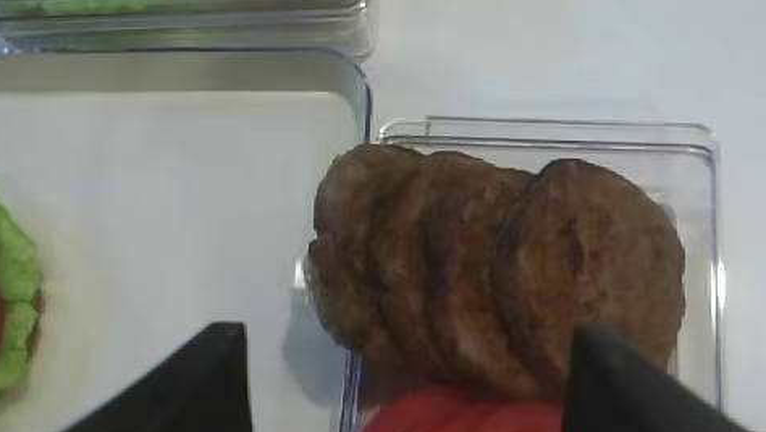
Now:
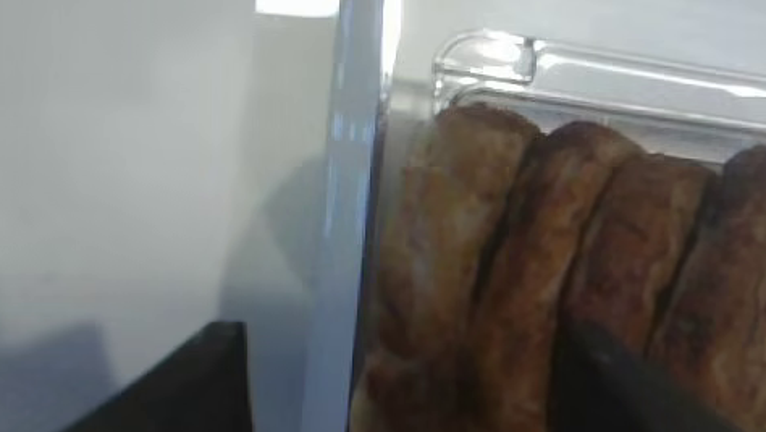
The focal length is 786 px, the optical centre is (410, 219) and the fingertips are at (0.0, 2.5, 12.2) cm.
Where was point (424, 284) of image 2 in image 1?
[331, 197]
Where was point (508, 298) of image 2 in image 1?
[389, 219]
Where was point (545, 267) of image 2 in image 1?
[410, 203]
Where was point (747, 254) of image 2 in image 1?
[544, 203]
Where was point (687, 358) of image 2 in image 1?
[506, 256]
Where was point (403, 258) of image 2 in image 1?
[322, 187]
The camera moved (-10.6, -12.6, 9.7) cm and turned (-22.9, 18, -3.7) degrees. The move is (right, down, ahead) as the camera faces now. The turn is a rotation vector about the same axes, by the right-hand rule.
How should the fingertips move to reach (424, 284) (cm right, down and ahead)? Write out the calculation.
Match in image 1: (331, 197)
Lens distortion: small
Corrected for the turn = (331, 197) rotated by (22.9, -18, 3.7) degrees = (51, -176)
Parallax in y = -176 - 284 = -460 px
Pixels from centre = -176 - 219 = -395 px
Depth = (focal length * move down - pixels from centre * move ahead) / parallax = (786 * (-12.6) - (-395) * 9.7) / (-460) = (-9903.6 - (-3831.5)) / (-460) = -6072.1 / (-460) = 13.2 cm
Right of the camera = (x - centre x) * depth / focal length = (424 - 410) * 13.2 / 786 = 0.2 cm
Down from the camera = (y - centre y) * depth / focal length = (284 - 219) * 13.2 / 786 = 1.1 cm
From the fingertips = (right, down, depth) - fingertips = (0.2, 1.1, 13.2) - (0.0, 2.5, 12.2) = (0.2, -1.4, 1.0) cm
Between the fingers? maybe
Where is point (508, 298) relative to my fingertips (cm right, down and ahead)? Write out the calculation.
Match in image 1: (389, 219)
Lens distortion: small
Corrected for the turn = (389, 219) rotated by (22.9, -18, 3.7) degrees = (125, -137)
Parallax in y = -137 - 298 = -435 px
Pixels from centre = -137 - 219 = -356 px
Depth = (focal length * move down - pixels from centre * move ahead) / parallax = (786 * (-12.6) - (-356) * 9.7) / (-435) = (-9903.6 - (-3453.2)) / (-435) = -6450.4 / (-435) = 14.8 cm
Right of the camera = (x - centre x) * depth / focal length = (508 - 410) * 14.8 / 786 = 1.8 cm
Down from the camera = (y - centre y) * depth / focal length = (298 - 219) * 14.8 / 786 = 1.5 cm
From the fingertips = (right, down, depth) - fingertips = (1.8, 1.5, 14.8) - (0.0, 2.5, 12.2) = (1.8, -1.0, 2.6) cm
Between the fingers? no
